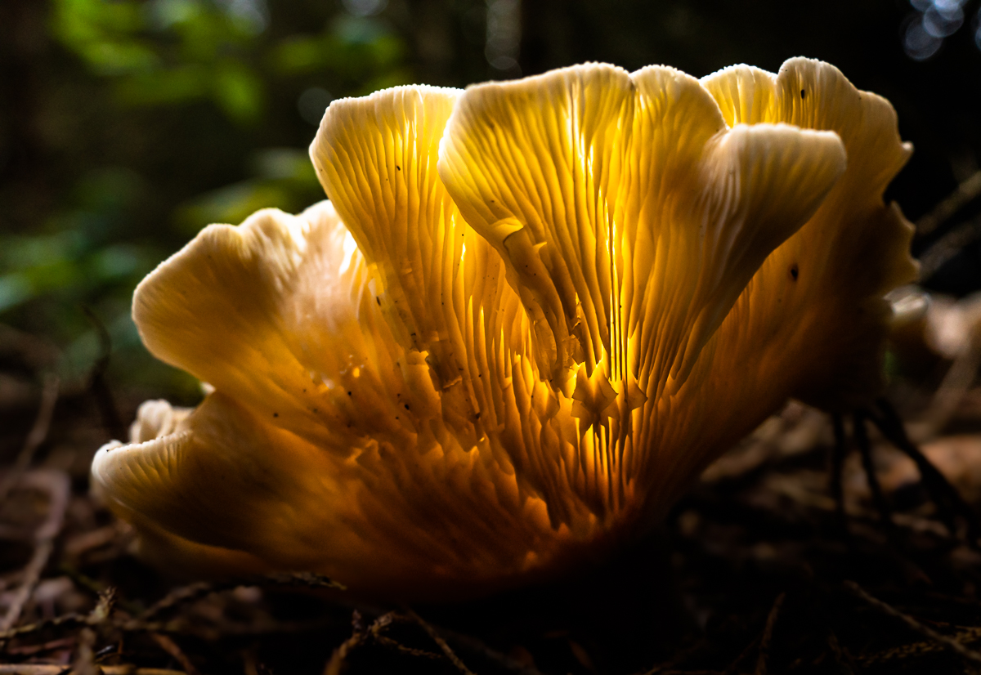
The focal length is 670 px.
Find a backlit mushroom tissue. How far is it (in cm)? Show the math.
Position in the image: (510, 324)
Endpoints: (98, 489), (904, 159)
Span in pixels = √((904 - 98)² + (489 - 159)²) = 871 px
True span ≈ 11.1 cm
Distance from the camera = focal length · true span / span in pixels = 670 · 11.1 / 871 = 8.5 cm
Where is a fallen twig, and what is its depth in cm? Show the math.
Position in the image: (235, 583)
Endpoints: (141, 615), (342, 583)
Span in pixels = √((342 - 141)² + (615 - 583)²) = 204 px
True span ≈ 2.5 cm
Distance from the camera = focal length · true span / span in pixels = 670 · 2.5 / 204 = 8.2 cm
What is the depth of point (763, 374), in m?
0.094
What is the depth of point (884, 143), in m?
0.084
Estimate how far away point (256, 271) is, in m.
0.087
